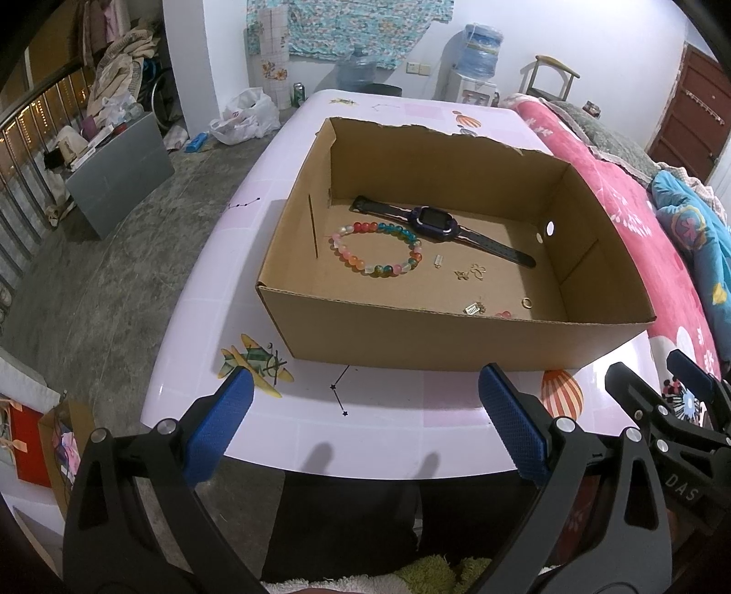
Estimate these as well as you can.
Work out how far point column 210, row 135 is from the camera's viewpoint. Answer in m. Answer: roughly 1.349 meters
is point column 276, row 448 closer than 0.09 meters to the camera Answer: no
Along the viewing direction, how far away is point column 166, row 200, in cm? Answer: roughly 103.6 centimeters
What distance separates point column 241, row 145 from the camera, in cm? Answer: roughly 129.7 centimeters
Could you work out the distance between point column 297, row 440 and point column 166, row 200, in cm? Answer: roughly 134.9 centimeters
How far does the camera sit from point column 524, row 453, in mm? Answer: roughly 63 millimeters
